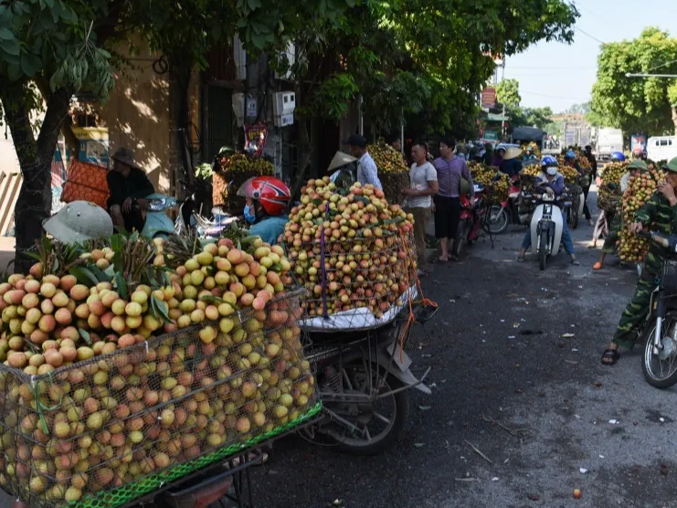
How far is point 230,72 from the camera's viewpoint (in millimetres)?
13502

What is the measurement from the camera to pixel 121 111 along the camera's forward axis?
39.9 ft

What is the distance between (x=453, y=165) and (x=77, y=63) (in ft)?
25.2

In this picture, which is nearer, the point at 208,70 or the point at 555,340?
the point at 555,340

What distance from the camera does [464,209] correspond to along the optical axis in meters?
13.6

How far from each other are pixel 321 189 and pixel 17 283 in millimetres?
2510

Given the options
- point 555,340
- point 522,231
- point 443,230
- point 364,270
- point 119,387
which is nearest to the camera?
point 119,387

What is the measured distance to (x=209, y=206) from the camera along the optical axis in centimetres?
1194

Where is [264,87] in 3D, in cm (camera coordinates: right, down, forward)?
(-130, -292, 1394)

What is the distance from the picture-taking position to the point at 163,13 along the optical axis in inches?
296

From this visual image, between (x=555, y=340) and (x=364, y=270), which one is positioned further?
(x=555, y=340)

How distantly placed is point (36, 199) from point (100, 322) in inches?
230

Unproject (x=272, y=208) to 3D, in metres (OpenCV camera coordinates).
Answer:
(-0.44, -0.30, 5.36)

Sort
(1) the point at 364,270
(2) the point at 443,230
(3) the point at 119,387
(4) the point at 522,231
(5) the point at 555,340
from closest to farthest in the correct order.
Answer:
(3) the point at 119,387, (1) the point at 364,270, (5) the point at 555,340, (2) the point at 443,230, (4) the point at 522,231

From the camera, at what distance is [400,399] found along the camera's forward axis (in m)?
5.05

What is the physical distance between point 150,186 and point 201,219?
2808 millimetres

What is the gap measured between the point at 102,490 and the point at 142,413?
0.29 metres

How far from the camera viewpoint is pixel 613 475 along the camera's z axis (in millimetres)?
4861

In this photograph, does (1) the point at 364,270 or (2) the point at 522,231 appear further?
(2) the point at 522,231

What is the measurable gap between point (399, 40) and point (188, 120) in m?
4.59

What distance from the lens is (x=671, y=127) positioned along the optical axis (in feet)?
215

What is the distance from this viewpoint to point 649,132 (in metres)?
67.7

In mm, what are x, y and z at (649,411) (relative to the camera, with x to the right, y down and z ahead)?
(2326, 1180, 5936)
